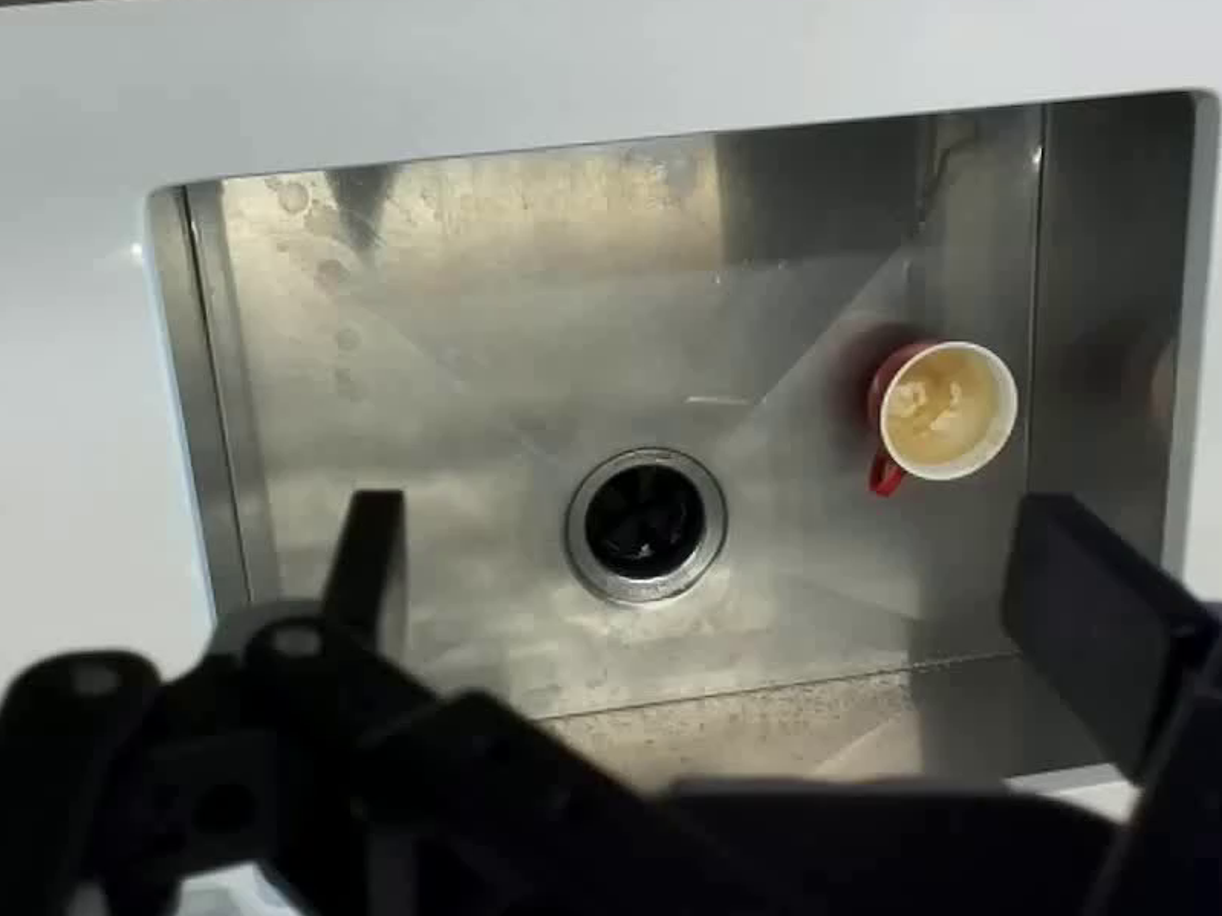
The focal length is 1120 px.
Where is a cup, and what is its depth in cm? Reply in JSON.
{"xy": [944, 380], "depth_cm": 70.8}
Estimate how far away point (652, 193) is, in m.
0.654
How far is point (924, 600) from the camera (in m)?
0.767
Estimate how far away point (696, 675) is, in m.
0.765
